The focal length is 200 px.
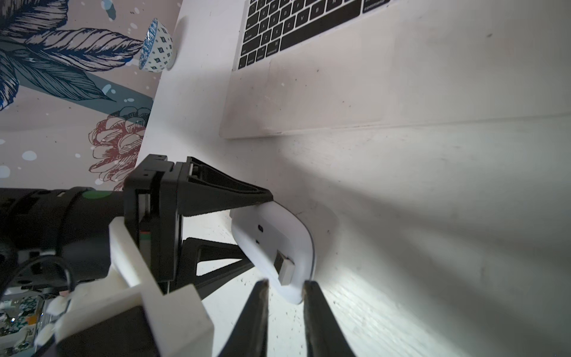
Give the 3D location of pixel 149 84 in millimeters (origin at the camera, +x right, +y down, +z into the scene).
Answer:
(-409, -260, 601)

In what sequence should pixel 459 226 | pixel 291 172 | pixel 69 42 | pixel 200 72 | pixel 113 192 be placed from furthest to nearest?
pixel 69 42
pixel 200 72
pixel 291 172
pixel 113 192
pixel 459 226

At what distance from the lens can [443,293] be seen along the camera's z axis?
0.112 m

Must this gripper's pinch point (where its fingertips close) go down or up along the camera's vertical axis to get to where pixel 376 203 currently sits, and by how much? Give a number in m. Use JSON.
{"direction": "up", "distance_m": 0.033}

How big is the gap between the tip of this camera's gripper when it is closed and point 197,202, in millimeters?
77

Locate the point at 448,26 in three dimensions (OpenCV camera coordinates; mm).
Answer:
(104, -90, 128)

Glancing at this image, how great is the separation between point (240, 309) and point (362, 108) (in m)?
0.218

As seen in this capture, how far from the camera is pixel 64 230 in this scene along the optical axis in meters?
0.115

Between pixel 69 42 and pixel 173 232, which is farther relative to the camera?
pixel 69 42

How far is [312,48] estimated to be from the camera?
0.202m

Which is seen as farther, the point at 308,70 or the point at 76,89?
the point at 76,89

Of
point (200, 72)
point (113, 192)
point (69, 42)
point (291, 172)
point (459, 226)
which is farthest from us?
point (69, 42)

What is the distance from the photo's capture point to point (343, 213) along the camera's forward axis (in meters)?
0.155

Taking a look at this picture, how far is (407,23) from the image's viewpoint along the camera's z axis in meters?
0.144

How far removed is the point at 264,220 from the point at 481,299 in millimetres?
135

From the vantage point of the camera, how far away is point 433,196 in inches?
4.74

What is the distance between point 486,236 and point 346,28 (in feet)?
0.578

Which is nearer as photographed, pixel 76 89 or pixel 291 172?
pixel 291 172

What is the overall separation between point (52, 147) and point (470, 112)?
2.596 feet

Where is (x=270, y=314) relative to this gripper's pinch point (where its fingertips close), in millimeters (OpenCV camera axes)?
(-15, 69, 91)

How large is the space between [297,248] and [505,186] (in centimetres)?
11.7

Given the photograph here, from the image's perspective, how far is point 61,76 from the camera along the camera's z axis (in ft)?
1.578

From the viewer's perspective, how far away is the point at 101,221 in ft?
0.398

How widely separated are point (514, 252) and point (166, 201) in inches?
7.28

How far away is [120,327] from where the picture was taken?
76mm

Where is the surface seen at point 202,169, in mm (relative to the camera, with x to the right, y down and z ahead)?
(-70, -6, 169)

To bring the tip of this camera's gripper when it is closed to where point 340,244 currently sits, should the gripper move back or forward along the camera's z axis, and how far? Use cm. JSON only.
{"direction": "forward", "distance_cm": 5.9}
